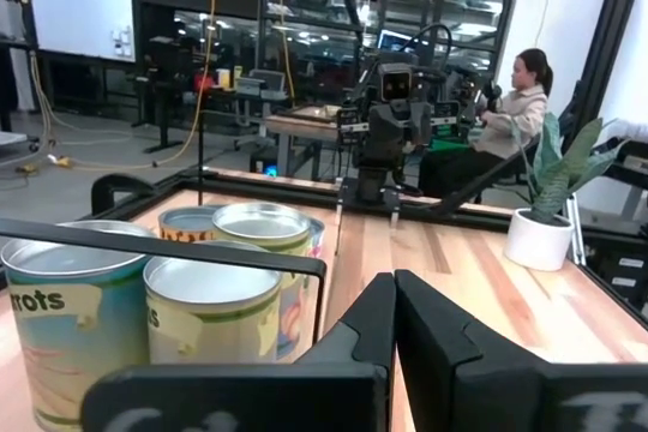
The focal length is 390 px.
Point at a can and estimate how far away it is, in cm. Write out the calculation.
Location: (213, 300)
Endpoints: (148, 310), (277, 310)
Span in the image = 277 - 148 = 129 px
Actual span: about 6.1 cm
Depth = focal length * actual span / span in the image = 390 * 6.1 / 129 = 18.4 cm
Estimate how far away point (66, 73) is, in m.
4.558
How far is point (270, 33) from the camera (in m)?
3.896
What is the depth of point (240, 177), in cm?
83.8
